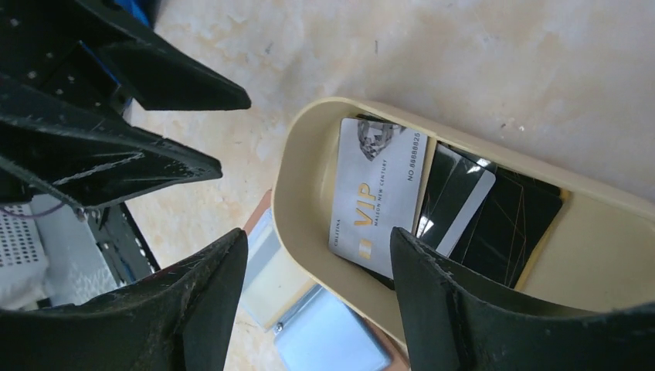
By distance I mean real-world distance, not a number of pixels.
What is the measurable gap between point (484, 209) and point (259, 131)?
176 mm

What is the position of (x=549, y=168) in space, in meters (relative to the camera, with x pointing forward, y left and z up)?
(0.134, -0.090, 0.008)

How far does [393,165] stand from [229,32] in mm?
185

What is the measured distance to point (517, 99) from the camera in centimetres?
15.4

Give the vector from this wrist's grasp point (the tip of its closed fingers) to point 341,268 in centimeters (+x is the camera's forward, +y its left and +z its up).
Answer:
(5.4, -1.2, -2.8)

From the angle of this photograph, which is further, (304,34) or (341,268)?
(304,34)

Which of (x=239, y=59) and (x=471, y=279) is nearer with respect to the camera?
(x=471, y=279)

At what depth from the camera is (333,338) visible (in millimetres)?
232

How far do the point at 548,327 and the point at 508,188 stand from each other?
12.1 centimetres

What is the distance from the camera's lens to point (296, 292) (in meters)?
0.245

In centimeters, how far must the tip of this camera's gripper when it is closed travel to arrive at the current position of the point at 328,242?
7.5

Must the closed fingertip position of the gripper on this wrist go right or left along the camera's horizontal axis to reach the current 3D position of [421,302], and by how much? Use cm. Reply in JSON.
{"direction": "right", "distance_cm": 3.3}

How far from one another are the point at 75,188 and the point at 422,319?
0.180 metres

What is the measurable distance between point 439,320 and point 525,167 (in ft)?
0.228

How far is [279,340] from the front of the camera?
27.1cm

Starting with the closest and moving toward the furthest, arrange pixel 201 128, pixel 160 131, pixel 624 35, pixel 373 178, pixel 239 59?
1. pixel 624 35
2. pixel 373 178
3. pixel 239 59
4. pixel 201 128
5. pixel 160 131

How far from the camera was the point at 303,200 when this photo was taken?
0.214 m

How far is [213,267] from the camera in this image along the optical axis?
102 millimetres

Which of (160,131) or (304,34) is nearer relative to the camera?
(304,34)

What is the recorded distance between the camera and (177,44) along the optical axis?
31.7 cm

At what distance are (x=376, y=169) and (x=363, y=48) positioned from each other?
0.243 ft

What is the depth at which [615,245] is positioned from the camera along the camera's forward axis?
0.140 meters

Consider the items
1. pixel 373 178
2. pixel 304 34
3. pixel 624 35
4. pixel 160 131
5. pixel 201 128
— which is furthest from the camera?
pixel 160 131

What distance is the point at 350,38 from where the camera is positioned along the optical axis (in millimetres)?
203

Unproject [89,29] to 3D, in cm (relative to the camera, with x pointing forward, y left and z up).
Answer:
(16.0, 11.6, 7.7)

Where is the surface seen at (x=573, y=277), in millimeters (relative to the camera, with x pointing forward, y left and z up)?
(151, -112, -41)

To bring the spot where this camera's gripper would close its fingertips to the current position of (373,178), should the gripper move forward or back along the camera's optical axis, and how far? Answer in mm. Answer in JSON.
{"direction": "forward", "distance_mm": 39}
